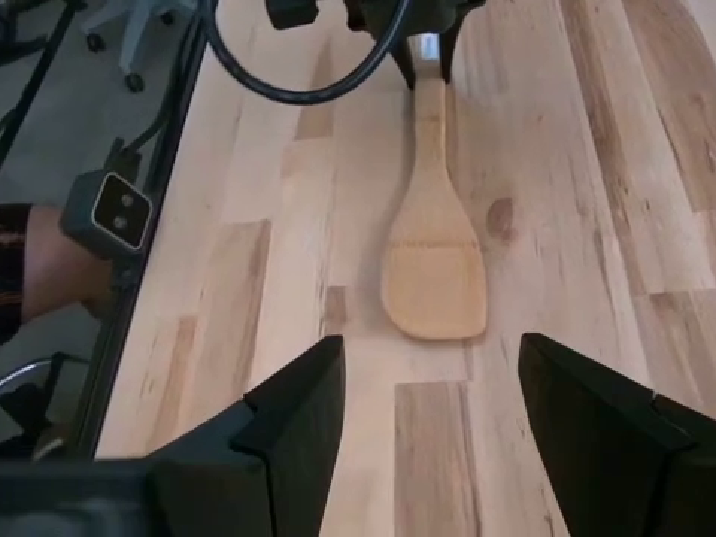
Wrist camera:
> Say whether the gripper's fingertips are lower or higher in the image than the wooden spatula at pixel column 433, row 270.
lower
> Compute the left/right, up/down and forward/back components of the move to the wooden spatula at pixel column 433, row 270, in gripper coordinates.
right 1.3 centimetres; down 4.9 centimetres; forward 18.0 centimetres
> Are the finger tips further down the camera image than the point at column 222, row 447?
no
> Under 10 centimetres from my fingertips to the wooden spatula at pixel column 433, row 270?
no
